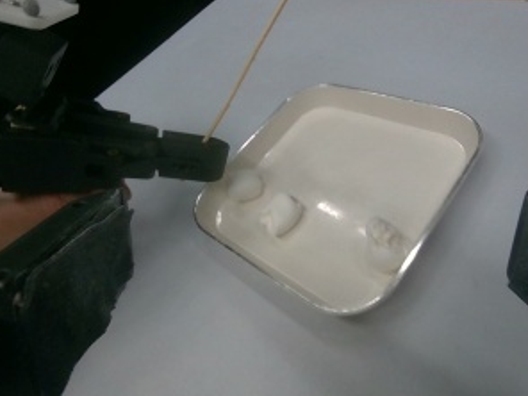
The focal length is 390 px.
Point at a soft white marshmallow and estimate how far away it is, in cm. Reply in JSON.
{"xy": [280, 213], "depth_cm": 24.2}
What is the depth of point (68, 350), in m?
0.066
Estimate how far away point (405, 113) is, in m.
0.266
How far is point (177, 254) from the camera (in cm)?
27.3
